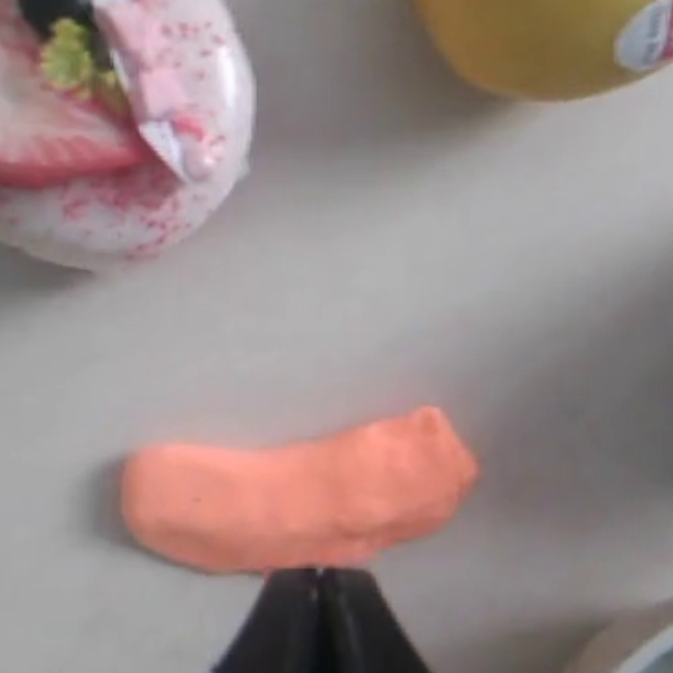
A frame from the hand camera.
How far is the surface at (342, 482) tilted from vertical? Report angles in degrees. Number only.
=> 75
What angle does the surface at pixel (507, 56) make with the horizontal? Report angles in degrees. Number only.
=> 71
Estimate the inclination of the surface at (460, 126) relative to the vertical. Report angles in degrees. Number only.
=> 90
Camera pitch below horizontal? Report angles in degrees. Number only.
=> 81
